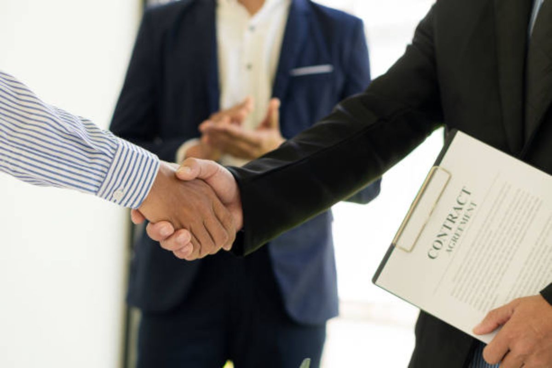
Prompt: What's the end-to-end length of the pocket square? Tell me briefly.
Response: At its longest, the pocket square measures roughly 0.09 m.

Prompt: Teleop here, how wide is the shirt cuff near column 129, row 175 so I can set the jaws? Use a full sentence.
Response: The physical width of the shirt cuff near column 129, row 175 comes out to 0.07 m.

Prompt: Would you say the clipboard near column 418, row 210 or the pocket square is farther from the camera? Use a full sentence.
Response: Of the clipboard near column 418, row 210 and the pocket square, the one with the larger depth is the pocket square.

